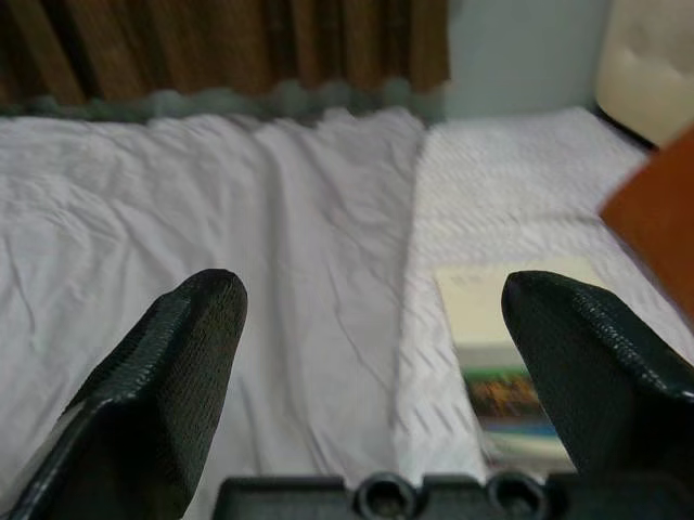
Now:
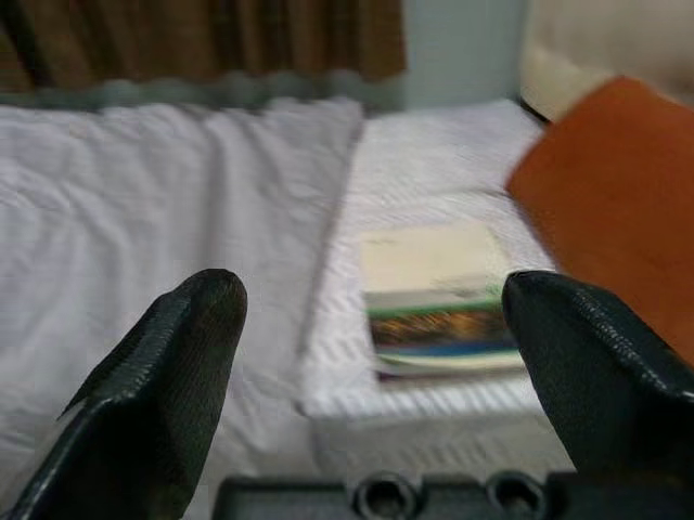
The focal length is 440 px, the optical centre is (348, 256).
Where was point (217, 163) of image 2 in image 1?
[273, 181]
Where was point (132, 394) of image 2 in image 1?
on the gripper
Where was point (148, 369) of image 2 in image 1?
on the gripper
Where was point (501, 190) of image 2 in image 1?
[595, 217]
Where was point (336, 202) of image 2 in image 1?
[407, 228]
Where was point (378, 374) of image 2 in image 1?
[486, 456]
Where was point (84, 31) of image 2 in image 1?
[135, 42]
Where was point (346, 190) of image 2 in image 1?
[416, 214]
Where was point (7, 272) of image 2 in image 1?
[57, 305]
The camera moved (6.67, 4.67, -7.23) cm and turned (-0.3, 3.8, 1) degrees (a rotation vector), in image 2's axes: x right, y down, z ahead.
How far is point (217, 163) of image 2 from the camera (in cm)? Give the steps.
Same point in image 1: (273, 181)
Lens distortion: small
With the camera's turn undone = (273, 181) rotated by (0.3, -3.8, -1) degrees = (241, 179)
Parallax in x = 241 − 217 = 24 px
Pixels from centre = 241 − 348 = -107 px
Depth = (focal length × move right − pixels from centre × move ahead) / parallax = (440 × 6.67 − (-107) × (-7.23)) / 24 = (2934.8 − 773.61) / 24 = 2161.19 / 24 = 90.0 cm
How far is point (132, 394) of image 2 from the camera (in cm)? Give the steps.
Same point in image 1: it moves with the camera, so can't triangulate
Depth by eye ≈ 5.8 cm
